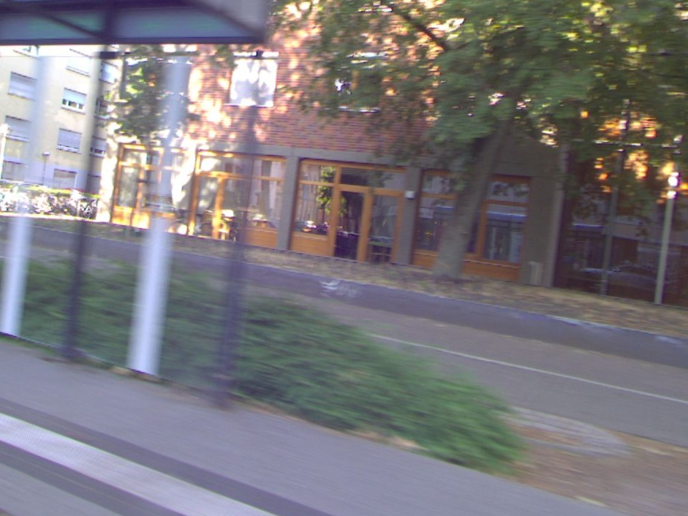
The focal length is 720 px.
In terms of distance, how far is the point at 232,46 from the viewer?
457cm

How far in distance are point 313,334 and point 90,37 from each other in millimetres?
2684

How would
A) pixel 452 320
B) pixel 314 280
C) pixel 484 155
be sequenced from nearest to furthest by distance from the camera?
pixel 452 320
pixel 314 280
pixel 484 155

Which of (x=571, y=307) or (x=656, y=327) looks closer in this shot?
(x=656, y=327)

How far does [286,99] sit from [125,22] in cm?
1891

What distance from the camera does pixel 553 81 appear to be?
1141 cm

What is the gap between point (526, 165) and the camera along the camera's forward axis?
2092cm

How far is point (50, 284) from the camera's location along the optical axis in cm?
620

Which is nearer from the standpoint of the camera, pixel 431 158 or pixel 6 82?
pixel 431 158

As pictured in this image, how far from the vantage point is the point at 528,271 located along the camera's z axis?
20912 millimetres

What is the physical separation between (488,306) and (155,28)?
816 centimetres

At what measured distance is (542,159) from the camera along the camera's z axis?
68.2 ft

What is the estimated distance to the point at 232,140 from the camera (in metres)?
24.2

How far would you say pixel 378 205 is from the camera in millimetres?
22807

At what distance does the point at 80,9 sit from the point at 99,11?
0.74ft

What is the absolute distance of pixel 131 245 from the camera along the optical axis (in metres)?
14.3

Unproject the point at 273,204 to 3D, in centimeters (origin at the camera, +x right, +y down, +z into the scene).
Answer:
(-237, -173, 2413)

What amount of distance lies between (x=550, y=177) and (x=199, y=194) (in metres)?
12.6

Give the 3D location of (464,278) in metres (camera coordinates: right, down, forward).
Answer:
(2.71, 0.42, 17.51)

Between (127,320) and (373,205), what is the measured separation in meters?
17.5

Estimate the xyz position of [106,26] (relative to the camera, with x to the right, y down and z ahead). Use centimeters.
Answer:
(-167, -158, 484)

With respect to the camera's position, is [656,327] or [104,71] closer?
[104,71]

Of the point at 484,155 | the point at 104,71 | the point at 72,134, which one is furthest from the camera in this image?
the point at 72,134
